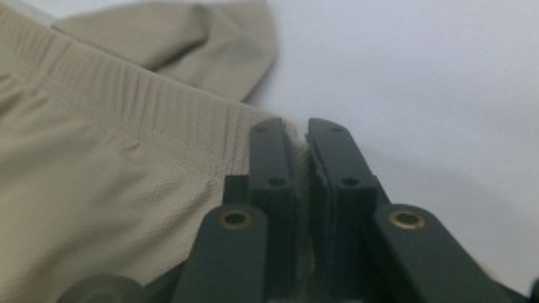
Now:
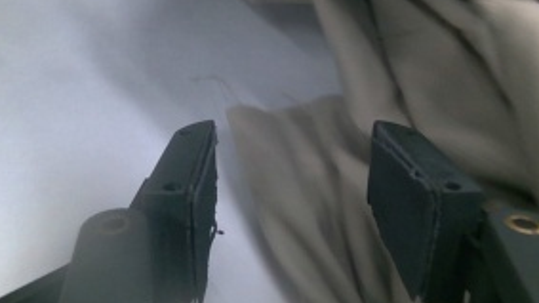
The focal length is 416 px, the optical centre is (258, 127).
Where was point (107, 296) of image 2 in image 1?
on the gripper
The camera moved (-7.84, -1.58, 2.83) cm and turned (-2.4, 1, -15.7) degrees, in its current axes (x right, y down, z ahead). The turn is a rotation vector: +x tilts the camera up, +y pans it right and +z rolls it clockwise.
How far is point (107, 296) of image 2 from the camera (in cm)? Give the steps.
In image 1: it moves with the camera, so can't triangulate
Estimated depth ≈ 5.4 cm
